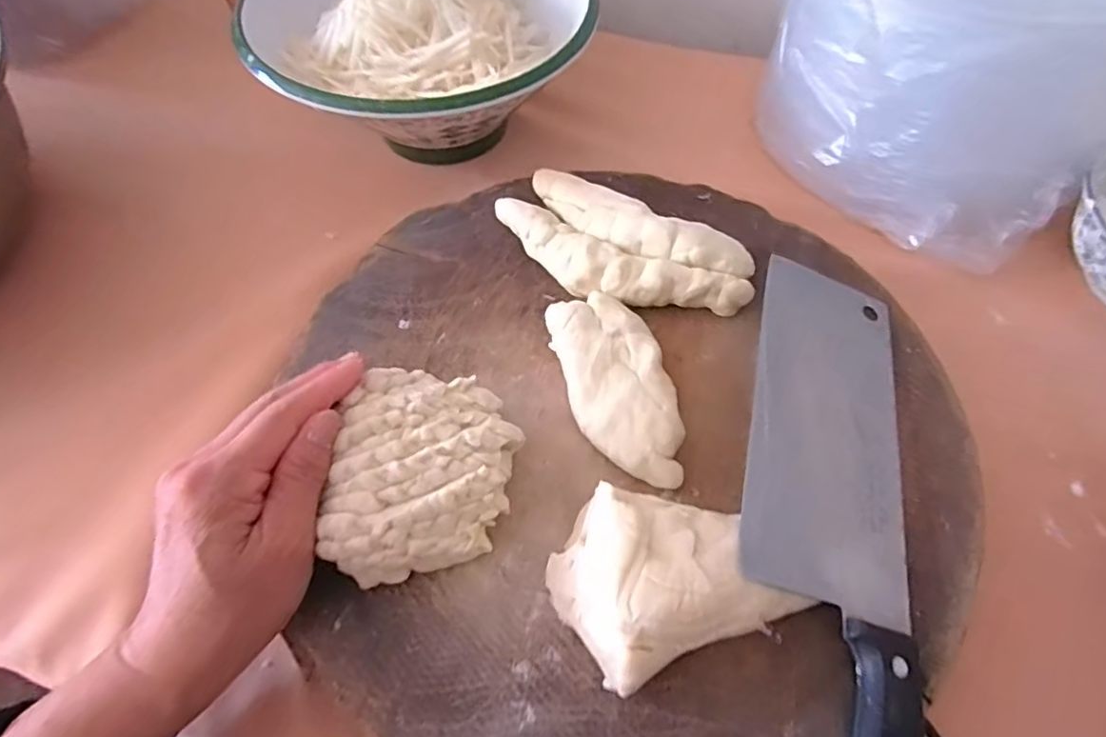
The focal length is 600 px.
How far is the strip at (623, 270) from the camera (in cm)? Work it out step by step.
Edges: (495, 211), (751, 301)
Real span ≈ 15.6 cm
Apparent span = sqrt((751 - 495)^2 + (301 - 211)^2) = 271 px
Distance = focal length * real span / apparent span = 600 * 15.6 / 271 = 34.5 cm
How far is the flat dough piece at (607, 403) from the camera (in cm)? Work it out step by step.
Edges: (593, 292), (662, 489)
Real span ≈ 10.7 cm
Apparent span = sqrt((662 - 593)^2 + (489 - 292)^2) = 209 px
Distance = focal length * real span / apparent span = 600 * 10.7 / 209 = 30.7 cm
